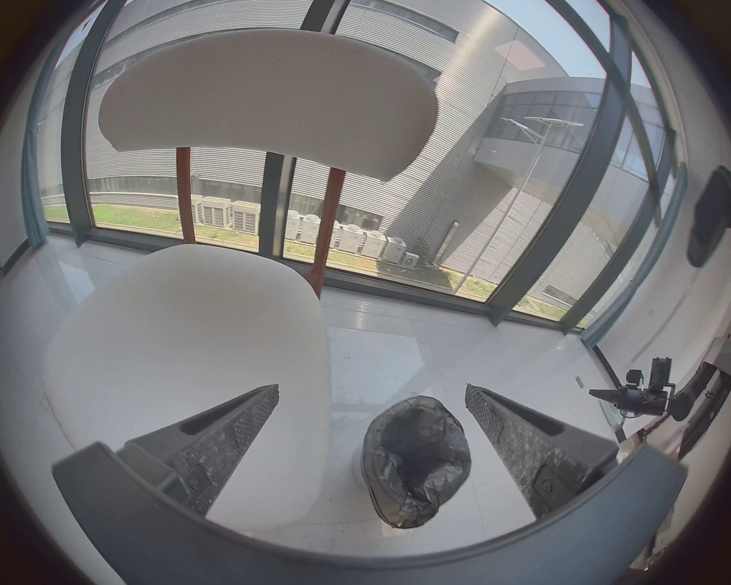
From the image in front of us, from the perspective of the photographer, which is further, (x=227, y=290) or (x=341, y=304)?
(x=341, y=304)

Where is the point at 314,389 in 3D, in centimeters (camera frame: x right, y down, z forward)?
(-5.5, 10.3, 19.6)

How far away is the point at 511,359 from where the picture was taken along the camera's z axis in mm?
1102

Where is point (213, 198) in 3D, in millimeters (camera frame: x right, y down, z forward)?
(-636, -395, 647)

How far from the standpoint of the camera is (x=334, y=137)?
0.191m

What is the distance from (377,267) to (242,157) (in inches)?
31.14

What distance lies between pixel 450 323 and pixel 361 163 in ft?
3.832

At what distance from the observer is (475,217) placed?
2.993ft

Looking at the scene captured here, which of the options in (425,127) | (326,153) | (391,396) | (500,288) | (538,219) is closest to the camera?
(425,127)

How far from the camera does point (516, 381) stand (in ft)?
3.140

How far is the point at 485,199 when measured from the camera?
85.1 cm

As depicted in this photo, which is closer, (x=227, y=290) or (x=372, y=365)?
(x=227, y=290)

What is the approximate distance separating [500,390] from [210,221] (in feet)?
5.395

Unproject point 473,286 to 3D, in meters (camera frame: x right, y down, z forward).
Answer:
(0.718, -0.044, 1.221)

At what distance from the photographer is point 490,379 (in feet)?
3.000

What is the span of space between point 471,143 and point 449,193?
0.838 feet

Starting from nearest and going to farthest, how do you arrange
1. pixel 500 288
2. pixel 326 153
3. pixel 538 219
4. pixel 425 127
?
pixel 425 127, pixel 326 153, pixel 538 219, pixel 500 288

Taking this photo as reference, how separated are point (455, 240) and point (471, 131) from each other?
545mm

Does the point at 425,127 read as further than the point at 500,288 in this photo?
No

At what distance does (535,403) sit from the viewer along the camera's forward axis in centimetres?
85.2

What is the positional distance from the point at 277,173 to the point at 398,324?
860 millimetres

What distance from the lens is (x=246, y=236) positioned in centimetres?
77.3

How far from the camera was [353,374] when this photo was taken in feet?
2.355
